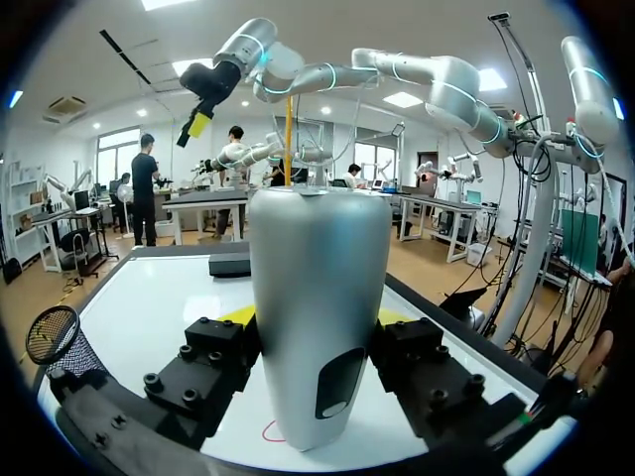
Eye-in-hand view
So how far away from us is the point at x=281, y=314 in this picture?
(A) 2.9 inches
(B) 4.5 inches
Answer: (A)
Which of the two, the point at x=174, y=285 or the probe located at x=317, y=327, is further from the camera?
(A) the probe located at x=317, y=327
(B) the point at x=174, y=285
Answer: (B)
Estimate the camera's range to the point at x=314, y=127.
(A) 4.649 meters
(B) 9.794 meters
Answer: (A)
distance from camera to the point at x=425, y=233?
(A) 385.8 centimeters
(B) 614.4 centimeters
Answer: (A)
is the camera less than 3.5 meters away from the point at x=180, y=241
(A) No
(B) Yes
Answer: (B)
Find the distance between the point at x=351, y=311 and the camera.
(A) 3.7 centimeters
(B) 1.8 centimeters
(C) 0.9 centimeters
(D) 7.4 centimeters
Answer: (D)
